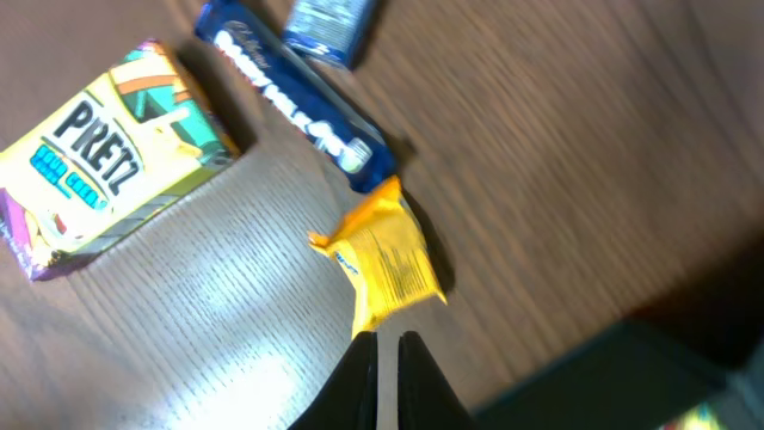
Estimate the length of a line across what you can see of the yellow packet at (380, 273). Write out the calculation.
Physical size ≈ 6.1 cm
Endpoints: (354, 210), (396, 310)
Size in the image = sqrt((396 - 354)^2 + (310 - 210)^2) = 108 px
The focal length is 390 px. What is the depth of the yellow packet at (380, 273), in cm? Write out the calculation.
Distance from the camera = focal length * physical size / size in the image = 390 * 6.1 / 108 = 22.0 cm
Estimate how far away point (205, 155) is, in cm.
22.0
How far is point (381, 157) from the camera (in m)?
0.215
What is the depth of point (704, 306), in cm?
22.9
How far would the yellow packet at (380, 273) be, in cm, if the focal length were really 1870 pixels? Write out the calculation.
Distance from the camera = focal length * physical size / size in the image = 1870 * 6.1 / 108 = 105.6 cm
